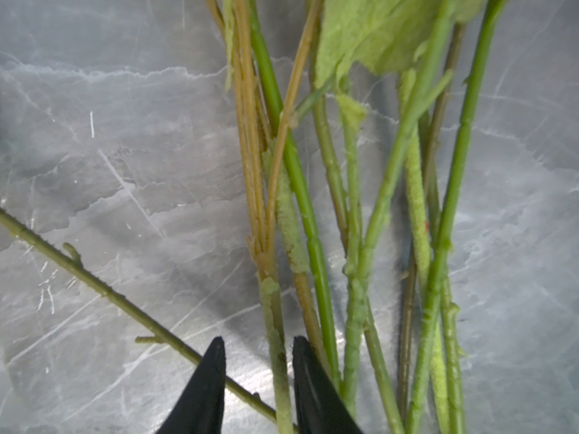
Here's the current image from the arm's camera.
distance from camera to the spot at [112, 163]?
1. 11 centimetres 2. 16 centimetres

1.

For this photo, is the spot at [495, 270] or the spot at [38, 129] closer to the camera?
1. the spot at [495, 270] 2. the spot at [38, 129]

2.

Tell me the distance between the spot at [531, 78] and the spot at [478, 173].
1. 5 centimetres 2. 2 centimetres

1.

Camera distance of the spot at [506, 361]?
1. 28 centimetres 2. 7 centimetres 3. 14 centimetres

3.

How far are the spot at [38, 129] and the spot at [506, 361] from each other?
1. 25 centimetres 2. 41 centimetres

1.

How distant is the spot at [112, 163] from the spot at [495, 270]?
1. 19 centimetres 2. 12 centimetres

1.

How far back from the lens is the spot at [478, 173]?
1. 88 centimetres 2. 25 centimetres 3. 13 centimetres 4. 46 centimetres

3.

